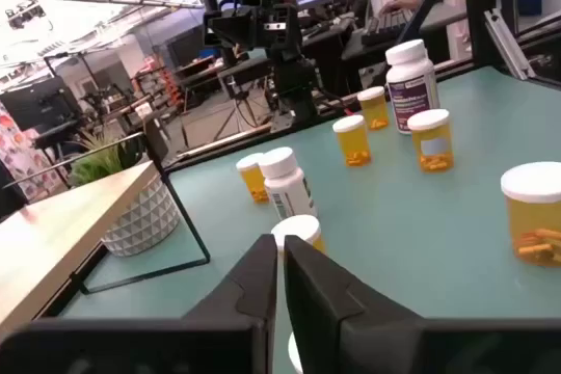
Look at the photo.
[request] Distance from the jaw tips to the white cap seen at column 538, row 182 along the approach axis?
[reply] Around 127 millimetres forward.
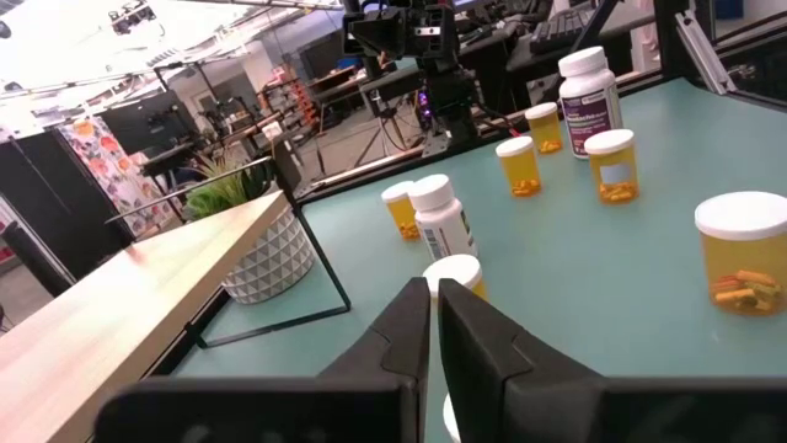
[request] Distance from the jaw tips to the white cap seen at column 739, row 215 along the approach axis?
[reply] Around 127 millimetres forward.
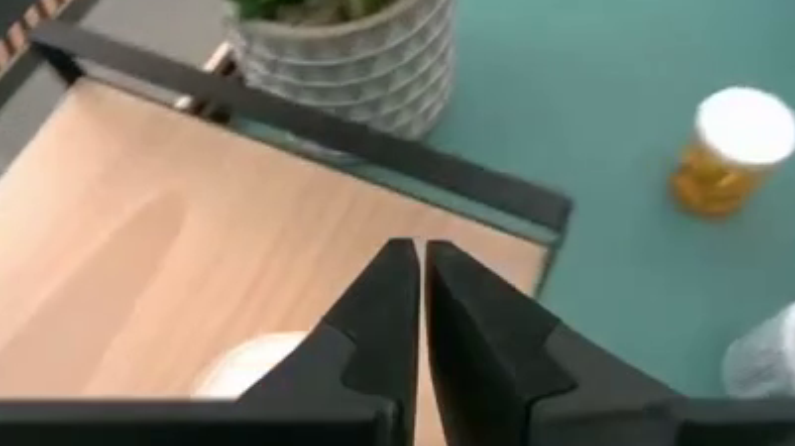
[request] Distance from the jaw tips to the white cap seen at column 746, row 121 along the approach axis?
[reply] Around 197 millimetres forward.
